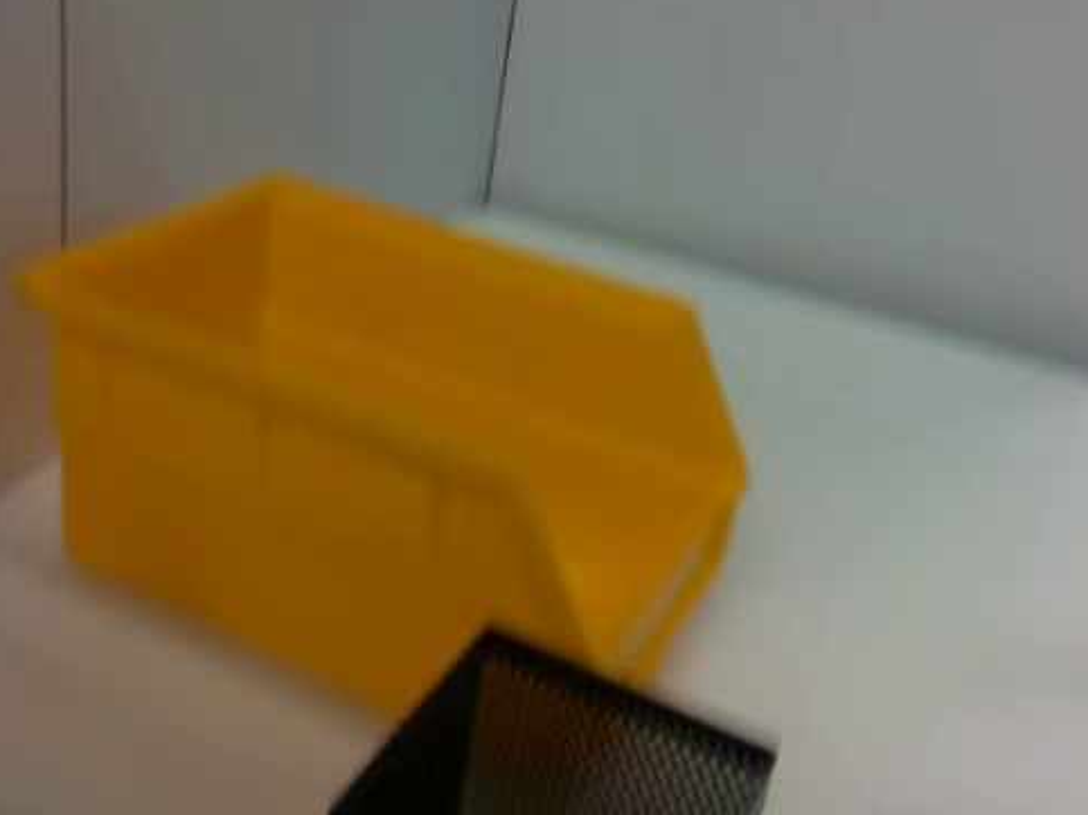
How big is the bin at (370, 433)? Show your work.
Real size ≈ 23.8 cm
Opposite edges: (55, 352), (715, 565)
Size in pixels = √((715 - 55)² + (565 - 352)²) = 694 px
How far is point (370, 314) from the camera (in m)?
0.535
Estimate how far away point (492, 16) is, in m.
0.829
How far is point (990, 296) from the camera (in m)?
0.800
